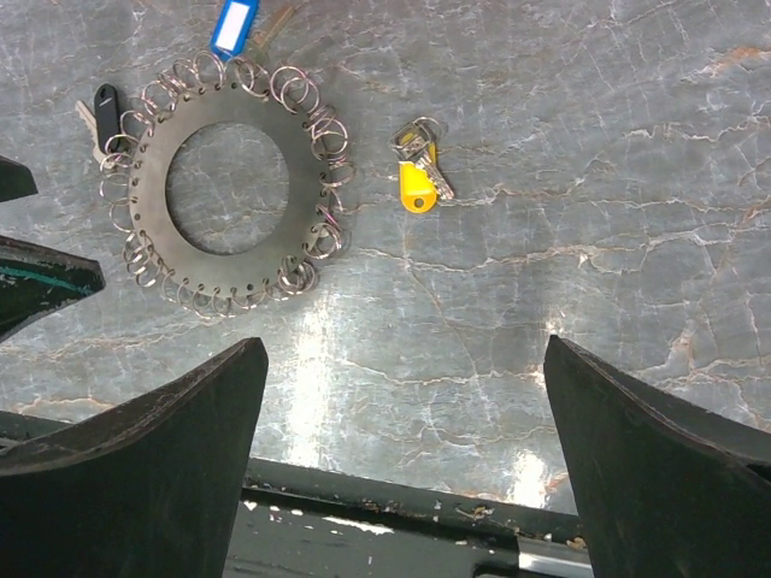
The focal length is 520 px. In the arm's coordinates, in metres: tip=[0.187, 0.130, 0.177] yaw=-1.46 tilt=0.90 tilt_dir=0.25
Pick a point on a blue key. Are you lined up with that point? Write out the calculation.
Blue key: at (223, 36)
Where the gripper would land if lowered vertically: (456, 320)
Gap right in the picture: about -0.147 m
Gap up in the picture: about 0.182 m
Picture right, in the arm's axes = (cos(yaw), sin(yaw)) = (cos(-1.46), sin(-1.46)) = (0.111, -0.994)
Picture up, in the arm's axes = (-sin(yaw), cos(yaw)) = (0.994, 0.111)
Move = gap right * picture right + gap up * picture up = -0.147 * (0.111, -0.994) + 0.182 * (0.994, 0.111) = (0.165, 0.166) m
Goal = tip + move = (0.187, 0.130) + (0.165, 0.166) = (0.352, 0.296) m
Length of the move = sqrt(0.165^2 + 0.166^2) = 0.234 m
Lined up (within 0.02 m)? 0.234 >= 0.02, so no
